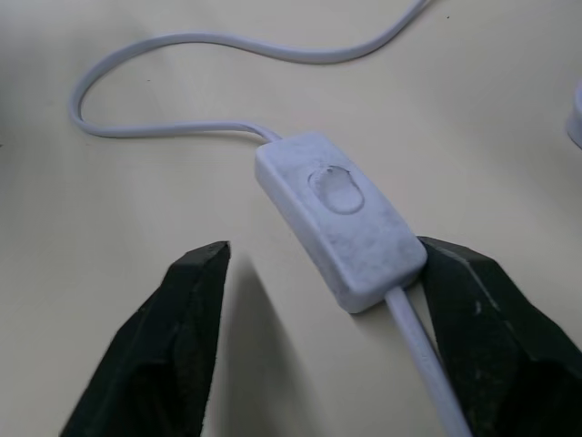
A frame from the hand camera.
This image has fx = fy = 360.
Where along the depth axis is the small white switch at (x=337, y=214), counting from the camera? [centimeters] 9.9cm
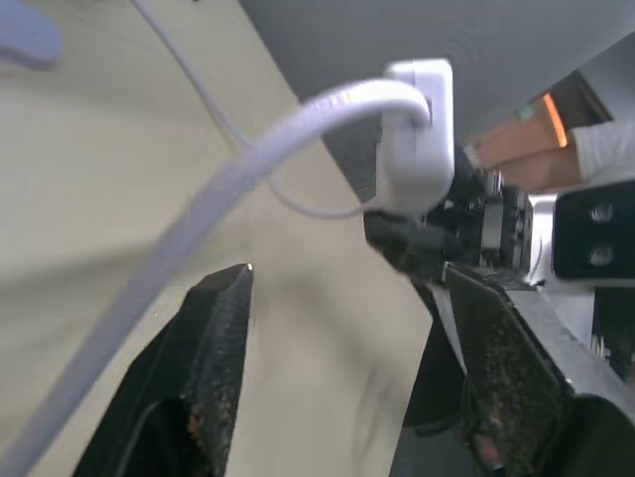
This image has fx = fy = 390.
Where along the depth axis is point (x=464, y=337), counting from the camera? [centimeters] 9.0cm
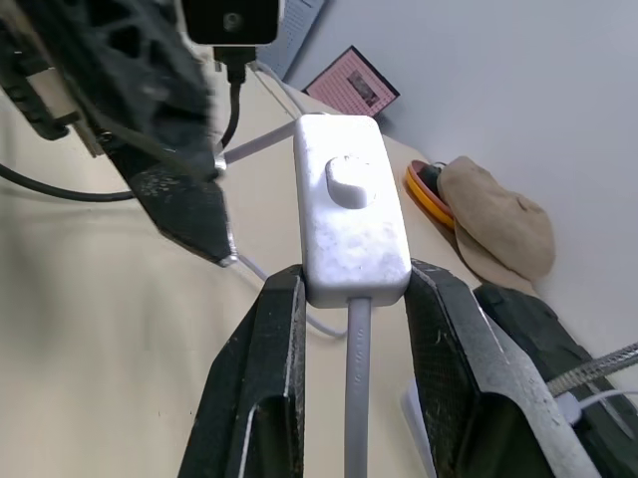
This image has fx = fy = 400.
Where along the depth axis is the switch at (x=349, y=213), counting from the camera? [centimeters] 9.9cm
